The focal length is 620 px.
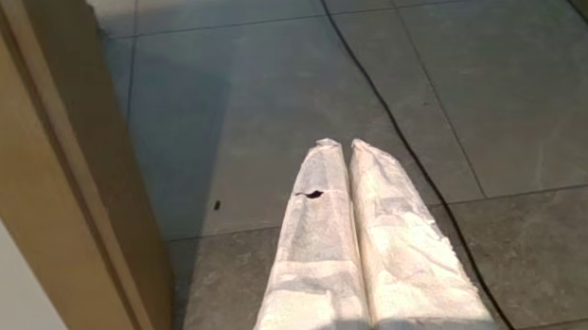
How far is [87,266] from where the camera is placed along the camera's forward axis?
60.1 centimetres

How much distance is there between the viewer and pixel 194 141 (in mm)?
1152

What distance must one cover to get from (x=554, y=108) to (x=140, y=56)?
33.70 inches

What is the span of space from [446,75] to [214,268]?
2.114 feet

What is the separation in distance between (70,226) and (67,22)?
180mm

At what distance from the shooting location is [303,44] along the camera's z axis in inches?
53.91

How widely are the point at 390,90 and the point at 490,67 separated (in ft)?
0.735

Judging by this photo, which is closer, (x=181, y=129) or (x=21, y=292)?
(x=21, y=292)

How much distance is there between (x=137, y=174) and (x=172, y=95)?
51.9 cm

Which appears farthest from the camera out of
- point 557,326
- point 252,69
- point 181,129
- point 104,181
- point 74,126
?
point 252,69

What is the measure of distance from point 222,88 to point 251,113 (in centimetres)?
10.5

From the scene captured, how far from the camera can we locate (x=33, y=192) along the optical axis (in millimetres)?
527

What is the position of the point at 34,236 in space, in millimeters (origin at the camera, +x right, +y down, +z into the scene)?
(-238, 67, 565)

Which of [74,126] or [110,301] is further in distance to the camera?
[110,301]

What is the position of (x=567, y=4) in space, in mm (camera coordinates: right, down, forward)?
(638, -373, 1461)

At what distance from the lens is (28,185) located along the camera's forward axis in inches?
20.52

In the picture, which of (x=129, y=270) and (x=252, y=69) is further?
(x=252, y=69)

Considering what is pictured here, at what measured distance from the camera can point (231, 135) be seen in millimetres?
1158

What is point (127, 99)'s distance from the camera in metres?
1.249

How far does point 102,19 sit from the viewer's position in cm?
147.4

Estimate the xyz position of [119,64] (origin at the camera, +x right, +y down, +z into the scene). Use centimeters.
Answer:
(-37.3, -21.3, 133.9)

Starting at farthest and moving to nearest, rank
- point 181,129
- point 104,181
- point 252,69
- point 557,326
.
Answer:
point 252,69 > point 181,129 > point 557,326 > point 104,181

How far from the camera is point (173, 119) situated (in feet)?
3.932
